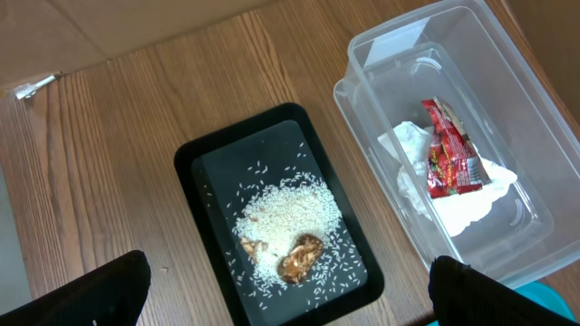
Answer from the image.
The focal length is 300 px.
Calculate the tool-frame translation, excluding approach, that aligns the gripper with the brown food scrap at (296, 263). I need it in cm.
right: 0.7 centimeters, then down: 21.1 centimeters
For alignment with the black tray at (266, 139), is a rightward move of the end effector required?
no
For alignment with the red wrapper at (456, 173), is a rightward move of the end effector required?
yes
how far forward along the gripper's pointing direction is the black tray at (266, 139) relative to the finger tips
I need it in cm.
~32.4 centimeters
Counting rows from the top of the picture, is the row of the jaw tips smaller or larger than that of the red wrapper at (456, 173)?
larger
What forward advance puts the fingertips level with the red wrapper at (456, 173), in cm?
~24.8 centimeters
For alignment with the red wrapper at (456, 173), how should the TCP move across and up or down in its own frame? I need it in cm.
right: 20.3 centimeters, then down: 9.6 centimeters
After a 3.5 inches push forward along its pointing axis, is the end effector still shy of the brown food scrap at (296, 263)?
yes
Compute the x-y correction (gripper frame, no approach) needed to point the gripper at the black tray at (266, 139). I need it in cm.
left: 3.5 centimeters, then down: 8.2 centimeters
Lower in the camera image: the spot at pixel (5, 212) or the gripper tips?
the gripper tips
